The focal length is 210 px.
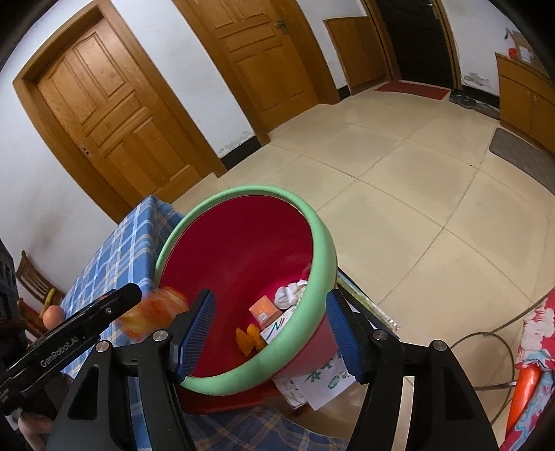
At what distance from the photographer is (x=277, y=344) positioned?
5.16 inches

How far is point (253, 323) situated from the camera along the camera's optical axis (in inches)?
15.44

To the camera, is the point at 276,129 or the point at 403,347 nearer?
the point at 403,347

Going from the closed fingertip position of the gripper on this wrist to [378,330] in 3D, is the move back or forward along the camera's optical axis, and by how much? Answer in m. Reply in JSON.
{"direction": "back", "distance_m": 0.053}

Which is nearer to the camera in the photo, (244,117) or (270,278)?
(270,278)

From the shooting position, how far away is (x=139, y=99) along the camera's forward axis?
3.800ft

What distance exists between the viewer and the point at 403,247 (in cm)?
66.9

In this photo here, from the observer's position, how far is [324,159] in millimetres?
1208

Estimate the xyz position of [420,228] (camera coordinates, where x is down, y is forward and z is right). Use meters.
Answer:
(-0.034, 0.677, 0.562)

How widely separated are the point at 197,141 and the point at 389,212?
1.352 m

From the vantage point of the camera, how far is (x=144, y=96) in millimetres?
1165

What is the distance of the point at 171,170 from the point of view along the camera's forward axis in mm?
1622

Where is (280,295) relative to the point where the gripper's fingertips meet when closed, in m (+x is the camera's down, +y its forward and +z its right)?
(0.070, 0.254, 0.012)

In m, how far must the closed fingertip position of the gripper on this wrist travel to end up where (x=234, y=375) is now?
0.068

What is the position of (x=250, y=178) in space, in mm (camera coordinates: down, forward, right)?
(-406, 1428, -155)

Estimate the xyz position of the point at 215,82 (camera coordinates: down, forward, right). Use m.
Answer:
(-1.121, 1.211, -0.413)

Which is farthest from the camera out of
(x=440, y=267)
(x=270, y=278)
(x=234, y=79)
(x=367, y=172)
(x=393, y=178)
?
(x=234, y=79)

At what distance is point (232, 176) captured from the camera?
1559mm

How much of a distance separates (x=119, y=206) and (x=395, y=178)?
1953mm

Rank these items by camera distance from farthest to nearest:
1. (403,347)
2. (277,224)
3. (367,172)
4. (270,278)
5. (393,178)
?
(367,172) > (393,178) > (270,278) > (277,224) > (403,347)

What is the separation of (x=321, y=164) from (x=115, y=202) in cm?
160.9

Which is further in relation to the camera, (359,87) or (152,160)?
(359,87)

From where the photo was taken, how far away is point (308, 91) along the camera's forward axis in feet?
5.779

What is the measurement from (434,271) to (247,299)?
0.612 m

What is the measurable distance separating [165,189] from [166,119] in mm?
608

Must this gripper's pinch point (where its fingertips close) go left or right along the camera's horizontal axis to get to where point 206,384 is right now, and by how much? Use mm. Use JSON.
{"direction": "left", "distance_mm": 53}

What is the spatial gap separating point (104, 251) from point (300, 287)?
1.447 feet
